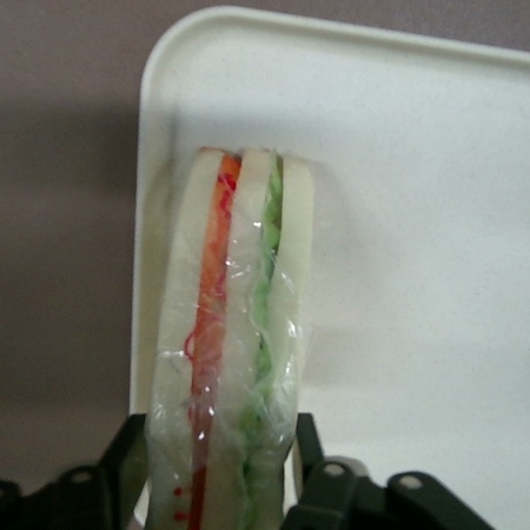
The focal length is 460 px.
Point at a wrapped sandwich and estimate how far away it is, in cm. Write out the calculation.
Pixel: (238, 331)
Opposite edges: (158, 334), (304, 350)
Apparent size = sqrt((304 - 158)^2 + (350 - 334)^2) = 147 px
Physical size ≈ 4.5 cm
Depth = focal length * physical size / apparent size = 460 * 4.5 / 147 = 14.1 cm
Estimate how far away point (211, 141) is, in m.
0.200
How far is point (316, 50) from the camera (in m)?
0.190
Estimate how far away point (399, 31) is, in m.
0.188
